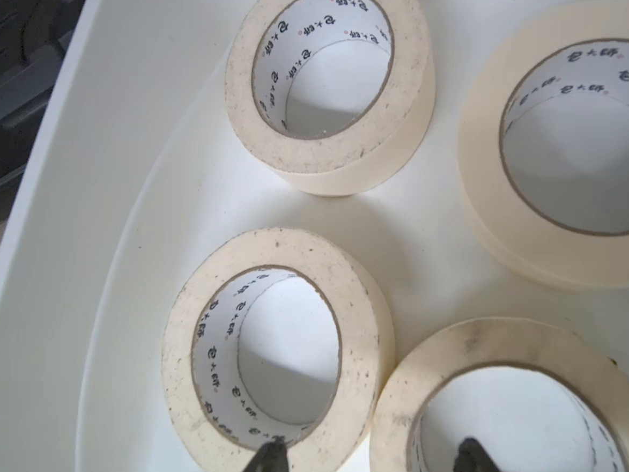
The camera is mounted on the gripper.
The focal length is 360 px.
Query: If the column index for the cream masking-tape roll at 346,0 were accidentally copied from the removed art tape roll at 224,427, would it be too large or too small, with columns numbered left to right?
Result: too small
Query: If the removed art tape roll at 224,427 were pushed sideways until it fit snugly against the cream masking-tape roll at 346,0, which way would it travel in the photo, right or left?
Result: right
